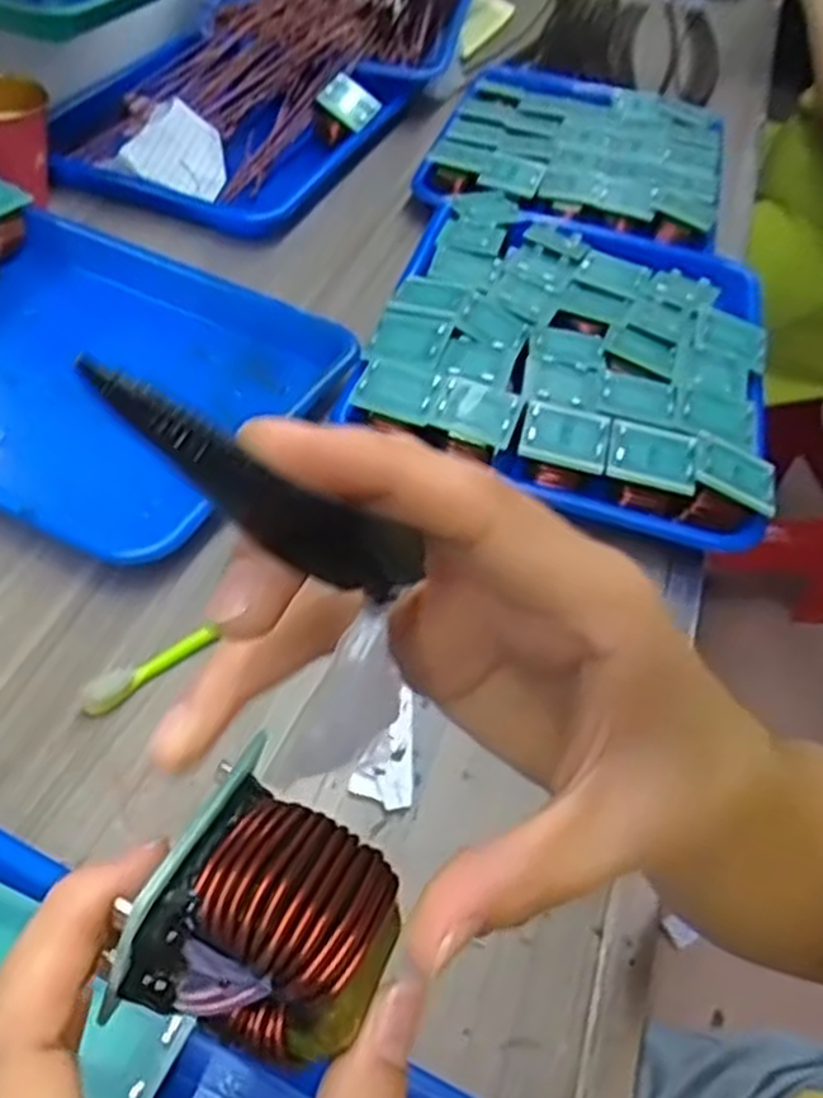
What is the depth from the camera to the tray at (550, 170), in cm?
83.4
